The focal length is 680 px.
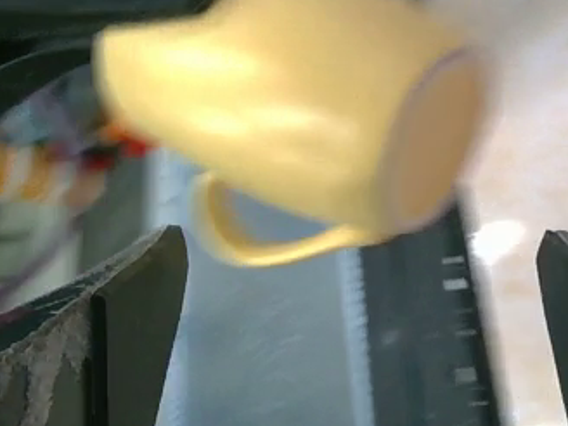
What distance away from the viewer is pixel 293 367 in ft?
2.137

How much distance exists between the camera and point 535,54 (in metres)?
0.458

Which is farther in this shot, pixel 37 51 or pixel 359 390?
pixel 359 390

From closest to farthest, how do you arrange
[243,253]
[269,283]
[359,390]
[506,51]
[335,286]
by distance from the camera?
[243,253], [506,51], [359,390], [335,286], [269,283]

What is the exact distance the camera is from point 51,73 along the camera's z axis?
23.8cm

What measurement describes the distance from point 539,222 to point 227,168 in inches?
11.88

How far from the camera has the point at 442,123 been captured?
173mm

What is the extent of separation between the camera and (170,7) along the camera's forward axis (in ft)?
0.602

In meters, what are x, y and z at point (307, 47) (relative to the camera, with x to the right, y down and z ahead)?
(0.006, -0.041, 0.168)

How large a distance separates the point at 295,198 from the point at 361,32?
0.050 metres

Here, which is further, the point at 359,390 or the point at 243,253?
the point at 359,390

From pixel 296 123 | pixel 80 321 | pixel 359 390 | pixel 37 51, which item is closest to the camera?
pixel 80 321

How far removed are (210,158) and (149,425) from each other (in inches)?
3.37

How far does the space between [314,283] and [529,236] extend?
25.0 centimetres

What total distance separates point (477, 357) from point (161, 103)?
341 millimetres

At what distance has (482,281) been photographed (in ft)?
1.547

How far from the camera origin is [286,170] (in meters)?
0.180

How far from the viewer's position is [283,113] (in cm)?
17.1

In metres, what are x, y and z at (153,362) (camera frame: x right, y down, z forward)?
(-0.023, 0.027, 0.132)

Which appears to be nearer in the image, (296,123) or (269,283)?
(296,123)

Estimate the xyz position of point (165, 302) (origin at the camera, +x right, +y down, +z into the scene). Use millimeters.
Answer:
(-23, 17, 139)

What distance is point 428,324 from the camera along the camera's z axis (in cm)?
50.7

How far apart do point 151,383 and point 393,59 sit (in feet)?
0.298
